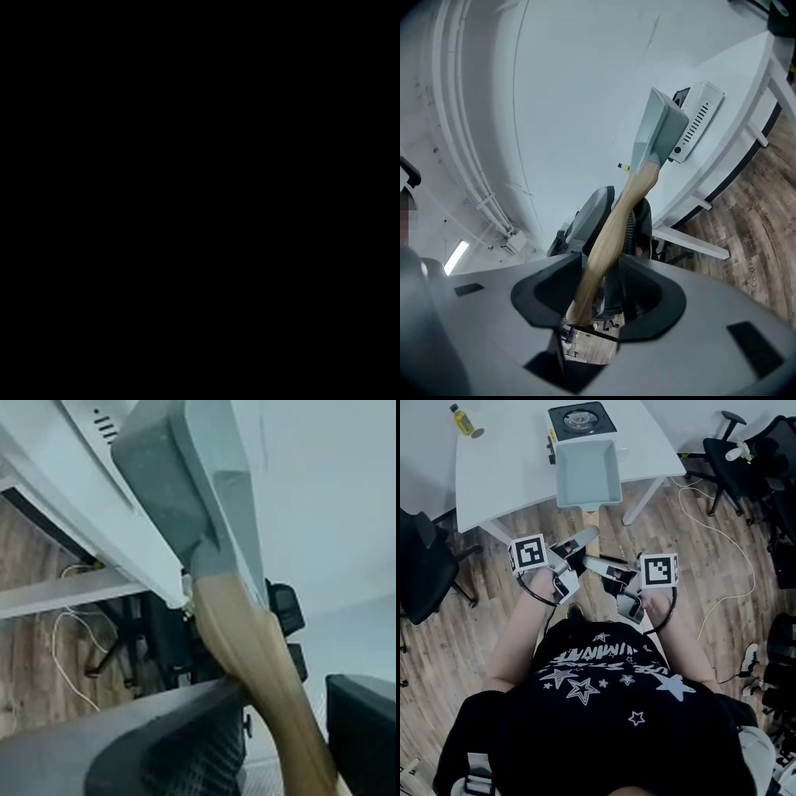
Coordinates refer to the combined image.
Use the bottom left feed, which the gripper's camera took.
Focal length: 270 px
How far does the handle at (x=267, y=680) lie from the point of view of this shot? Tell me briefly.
From the viewpoint of this photo, the handle at (x=267, y=680) is 3.8 inches away.
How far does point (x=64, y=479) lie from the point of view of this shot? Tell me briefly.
From the viewpoint of this photo, point (x=64, y=479) is 11.9 inches away.
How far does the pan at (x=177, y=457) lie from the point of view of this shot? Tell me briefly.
From the viewpoint of this photo, the pan at (x=177, y=457) is 3.2 inches away.
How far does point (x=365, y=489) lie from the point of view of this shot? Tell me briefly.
From the viewpoint of this photo, point (x=365, y=489) is 47.1 inches away.
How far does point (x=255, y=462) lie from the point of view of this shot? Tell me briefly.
From the viewpoint of this photo, point (x=255, y=462) is 39.9 inches away.
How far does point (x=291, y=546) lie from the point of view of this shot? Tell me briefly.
From the viewpoint of this photo, point (x=291, y=546) is 67.0 inches away.
